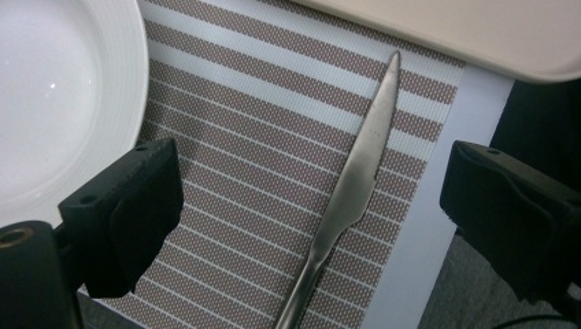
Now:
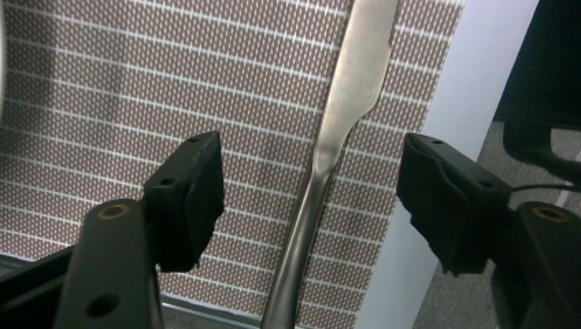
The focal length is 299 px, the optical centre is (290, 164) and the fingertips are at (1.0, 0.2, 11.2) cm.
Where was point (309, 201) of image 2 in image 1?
[302, 283]
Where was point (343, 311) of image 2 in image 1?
out of view
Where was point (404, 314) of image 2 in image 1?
out of view
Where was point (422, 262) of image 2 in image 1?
out of view
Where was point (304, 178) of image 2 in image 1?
[302, 264]
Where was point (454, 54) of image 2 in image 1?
[420, 194]
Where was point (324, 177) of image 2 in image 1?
[316, 265]
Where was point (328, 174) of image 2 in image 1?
[319, 263]
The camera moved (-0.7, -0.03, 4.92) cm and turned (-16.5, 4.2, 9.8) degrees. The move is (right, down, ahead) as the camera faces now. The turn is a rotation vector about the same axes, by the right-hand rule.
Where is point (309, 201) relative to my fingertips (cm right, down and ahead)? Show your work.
Match in image 1: (302, 283)
Lens distortion: small
Corrected for the turn = (302, 283) rotated by (16.5, -4.2, -9.8) degrees = (292, 190)
Shift in x = 292 - 309 = -17 px
Pixels from centre = 292 - 290 = 2 px
Depth = (focal length * move right - pixels from centre * move ahead) / shift = (299 * (-0.7) - 2 * 4.92) / (-17) = (-209.3 - 9.84) / (-17) = -219.14 / (-17) = 12.9 cm
Right of the camera = (x - centre x) * depth / focal length = (309 - 290) * 12.9 / 299 = 0.8 cm
Down from the camera = (y - centre y) * depth / focal length = (201 - 164) * 12.9 / 299 = 1.6 cm
From the fingertips = (right, down, depth) - fingertips = (0.8, 1.6, 12.9) - (1.0, 0.2, 11.2) = (-0.2, 1.4, 1.7) cm
Would the fingertips close on that exact spot? no
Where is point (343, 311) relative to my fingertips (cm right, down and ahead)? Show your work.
Match in image 1: out of view, so can't triangulate
Depth ~ 14.9 cm
Right of the camera = (x - centre x) * depth / focal length = (343 - 290) * 14.9 / 299 = 2.6 cm
Down from the camera = (y - centre y) * depth / focal length = (311 - 164) * 14.9 / 299 = 7.3 cm
From the fingertips = (right, down, depth) - fingertips = (2.6, 7.3, 14.9) - (1.0, 0.2, 11.2) = (1.6, 7.1, 3.7) cm
Would the fingertips close on that exact spot? no
